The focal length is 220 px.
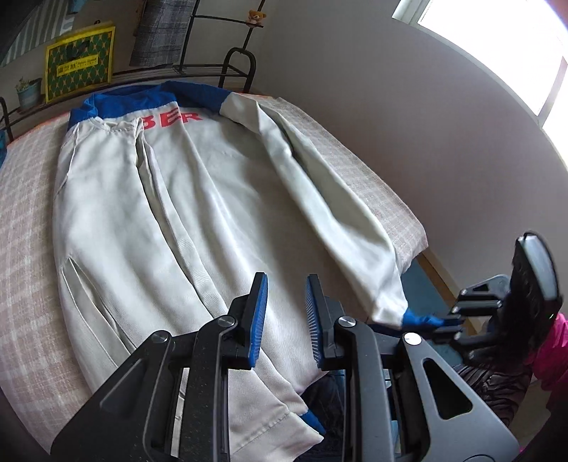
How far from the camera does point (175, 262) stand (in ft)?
0.57

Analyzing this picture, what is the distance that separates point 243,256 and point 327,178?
6.94 inches

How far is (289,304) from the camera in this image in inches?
8.06

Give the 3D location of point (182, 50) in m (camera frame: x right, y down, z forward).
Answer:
(-0.472, -0.806, 0.682)

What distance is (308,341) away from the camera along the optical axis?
0.629 ft

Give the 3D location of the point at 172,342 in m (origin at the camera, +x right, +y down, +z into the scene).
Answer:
(-0.040, 0.042, 0.063)

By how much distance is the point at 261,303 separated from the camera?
91 millimetres

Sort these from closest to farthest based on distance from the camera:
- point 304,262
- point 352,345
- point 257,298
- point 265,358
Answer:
1. point 352,345
2. point 257,298
3. point 265,358
4. point 304,262

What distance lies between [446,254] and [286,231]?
1.04 metres

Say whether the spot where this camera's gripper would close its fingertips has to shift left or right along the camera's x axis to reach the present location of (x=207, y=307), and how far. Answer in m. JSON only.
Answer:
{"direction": "left", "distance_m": 0.062}

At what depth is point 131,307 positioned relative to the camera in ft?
0.43

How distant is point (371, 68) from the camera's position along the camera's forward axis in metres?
0.81

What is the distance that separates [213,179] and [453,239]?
3.581ft

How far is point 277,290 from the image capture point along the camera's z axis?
208 millimetres

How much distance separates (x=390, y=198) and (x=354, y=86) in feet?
2.73

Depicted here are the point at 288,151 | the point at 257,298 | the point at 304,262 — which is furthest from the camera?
the point at 288,151

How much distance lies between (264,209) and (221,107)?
26.5 cm

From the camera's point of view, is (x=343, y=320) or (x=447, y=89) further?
(x=447, y=89)

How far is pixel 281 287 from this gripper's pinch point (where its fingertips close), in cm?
8.7

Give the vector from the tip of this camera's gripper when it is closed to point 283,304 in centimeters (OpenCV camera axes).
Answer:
(-0.1, 4.1, 7.2)

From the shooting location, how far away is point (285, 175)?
29.9cm

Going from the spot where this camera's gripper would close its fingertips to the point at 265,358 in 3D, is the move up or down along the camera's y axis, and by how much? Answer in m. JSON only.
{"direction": "down", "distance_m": 0.069}

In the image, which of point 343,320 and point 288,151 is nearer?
point 343,320

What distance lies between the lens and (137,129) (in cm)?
26.3

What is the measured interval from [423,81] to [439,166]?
40.0 centimetres

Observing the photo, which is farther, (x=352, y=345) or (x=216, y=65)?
(x=216, y=65)

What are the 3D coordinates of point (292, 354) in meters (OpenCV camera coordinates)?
(0.007, 0.118, 0.175)
